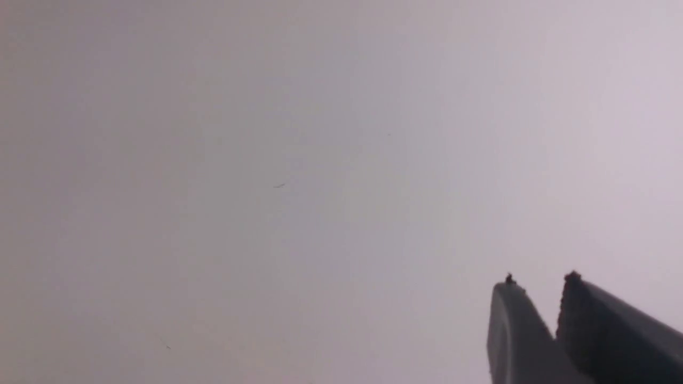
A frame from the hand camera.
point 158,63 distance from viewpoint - 509 millimeters
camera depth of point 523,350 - 85 millimeters
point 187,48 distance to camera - 506 millimeters
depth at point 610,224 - 503 millimeters
